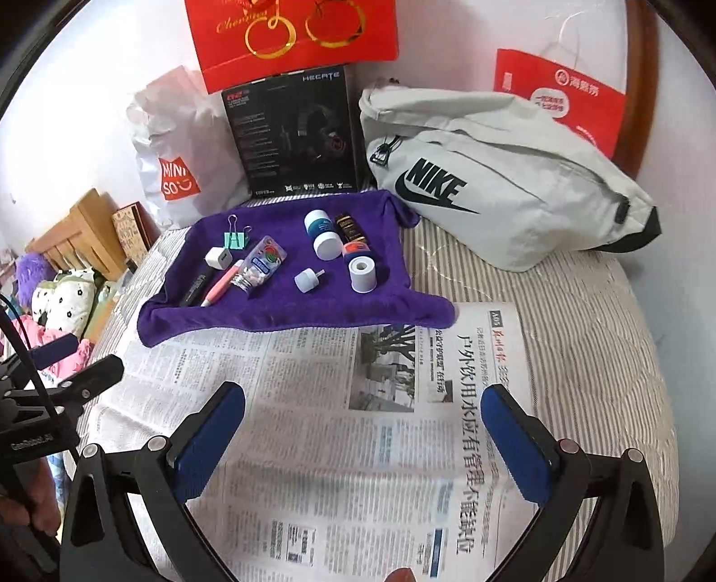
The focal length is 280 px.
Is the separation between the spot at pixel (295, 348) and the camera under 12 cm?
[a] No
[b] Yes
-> [a]
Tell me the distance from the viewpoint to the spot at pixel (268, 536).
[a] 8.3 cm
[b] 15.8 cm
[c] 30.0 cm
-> [b]
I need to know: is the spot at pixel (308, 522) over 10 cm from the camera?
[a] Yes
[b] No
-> [a]
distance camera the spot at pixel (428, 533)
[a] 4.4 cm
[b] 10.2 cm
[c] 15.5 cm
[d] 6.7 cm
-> [c]
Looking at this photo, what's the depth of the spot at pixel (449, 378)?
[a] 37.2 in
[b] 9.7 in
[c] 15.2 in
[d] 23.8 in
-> [b]
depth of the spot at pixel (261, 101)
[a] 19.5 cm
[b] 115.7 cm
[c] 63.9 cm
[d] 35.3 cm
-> [d]
